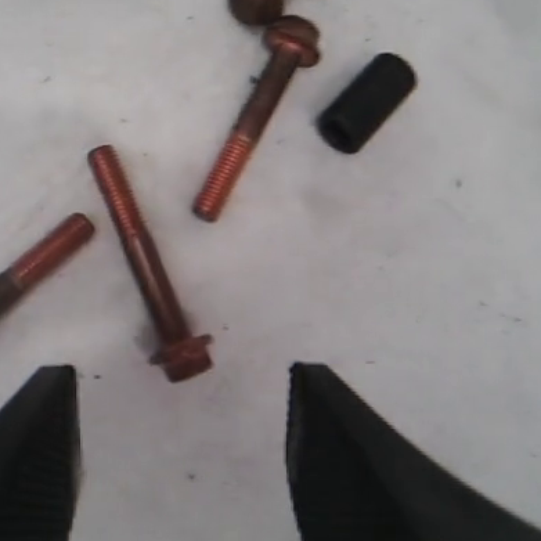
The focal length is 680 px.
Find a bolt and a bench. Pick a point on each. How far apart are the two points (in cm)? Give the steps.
Bolt: pixel (144, 259), depth ≈ 20.7 cm
Bench: pixel (451, 273), depth ≈ 24.7 cm
Offset across the image ≈ 10.9 cm
Depth offset = 24.7 - 20.7 = 4.0 cm
Total distance = √(offset across the image² + depth offset²) = √(10.9² + 4.0²) = 11.6 cm
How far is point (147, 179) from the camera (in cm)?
21.8
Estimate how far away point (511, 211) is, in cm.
25.6
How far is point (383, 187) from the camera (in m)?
0.242
